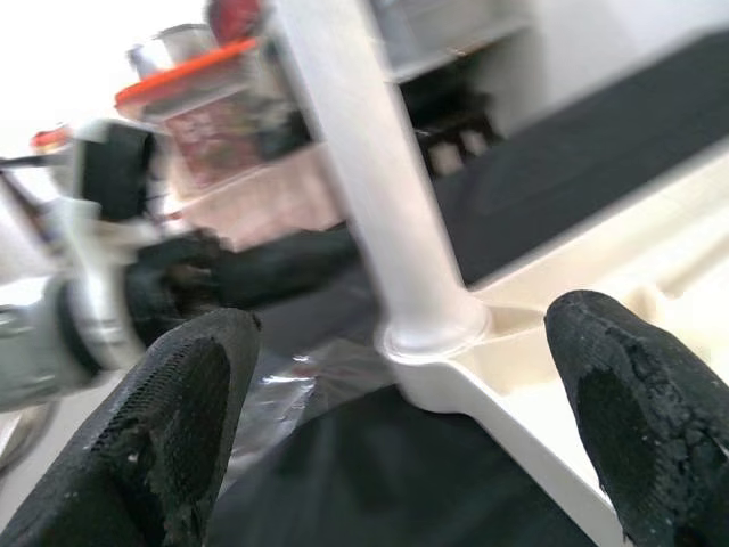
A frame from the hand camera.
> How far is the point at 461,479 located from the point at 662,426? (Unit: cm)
About 16.8 cm.
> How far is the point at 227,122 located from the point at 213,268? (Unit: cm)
About 76.8 cm.
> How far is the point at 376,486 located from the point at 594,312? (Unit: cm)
About 17.8 cm.
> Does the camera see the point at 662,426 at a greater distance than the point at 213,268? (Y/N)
N.
